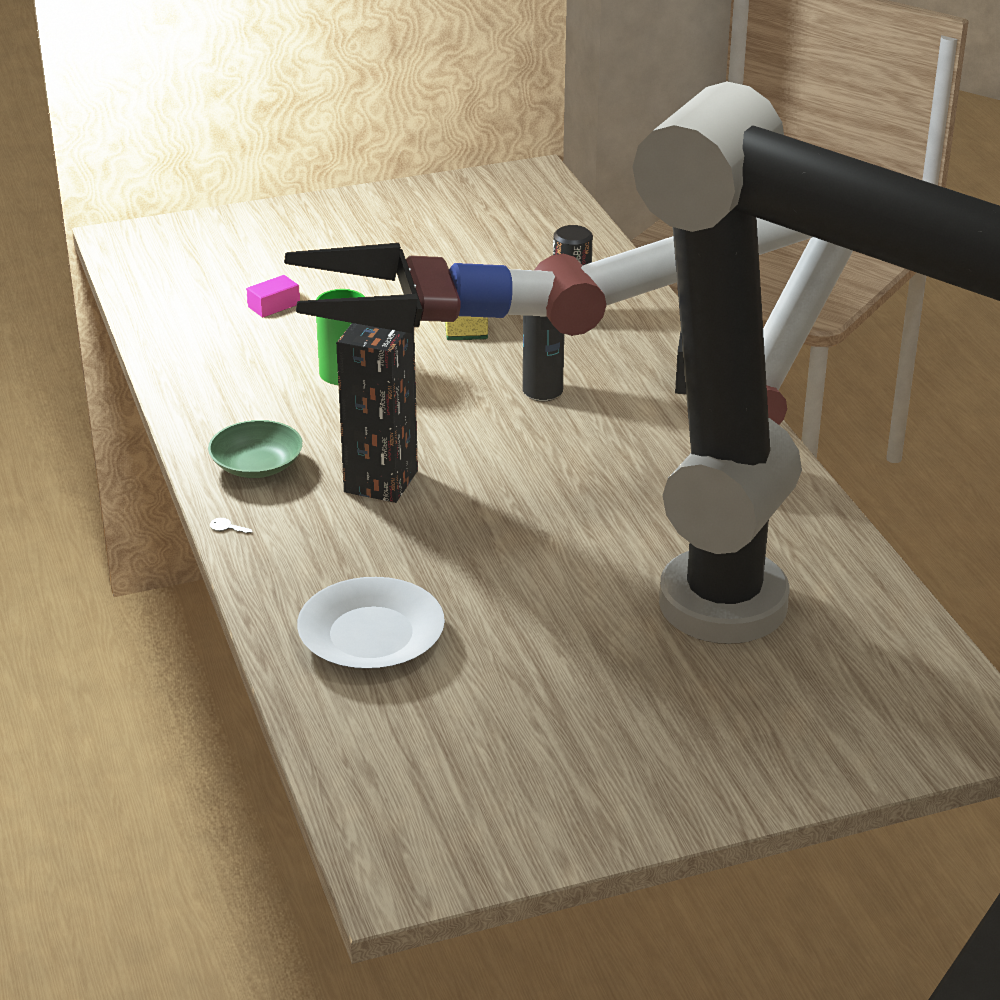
**Question:** If I'm looking through this camera, how far away is the plate seen at (370, 622)? Use m. Round it.
**Answer:** 2.3 metres

**Question:** So which is further, the block seen at (273, 295) or the box seen at (377, 411)?
**Answer:** the block

**Question:** How far into the scene is the can seen at (542, 359), counting from the camera? Use m. Round it.
**Answer:** 2.7 metres

**Question:** between the spot at pixel (494, 298) and the spot at pixel (662, 230) which is further from camera
**Answer:** the spot at pixel (662, 230)

**Question:** 4 metres: is the spot at pixel (443, 942) farther than that from the camera? Return a boolean.
**Answer:** false

**Question:** Say the depth of the spot at pixel (358, 666). Use m. Round it.
**Answer:** 2.2 metres

